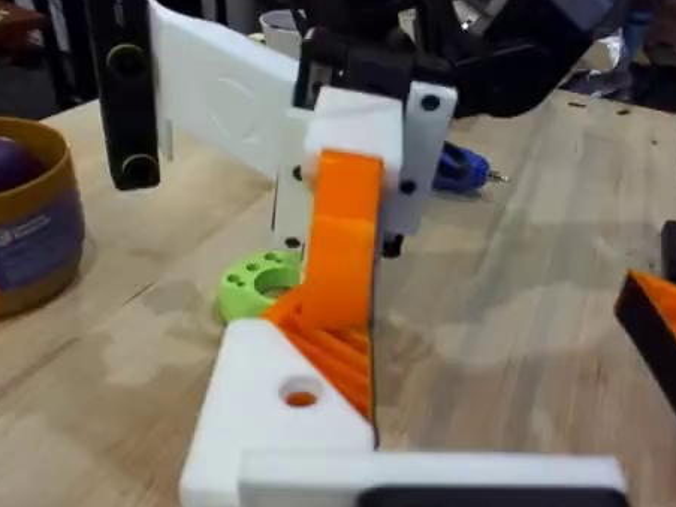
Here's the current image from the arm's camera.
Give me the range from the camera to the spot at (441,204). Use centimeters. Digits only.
56.7
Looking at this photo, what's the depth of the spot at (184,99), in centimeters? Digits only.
28.7
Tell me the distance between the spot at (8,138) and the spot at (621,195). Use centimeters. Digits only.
60.2
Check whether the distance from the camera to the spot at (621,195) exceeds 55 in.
no
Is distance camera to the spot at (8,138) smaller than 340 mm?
no
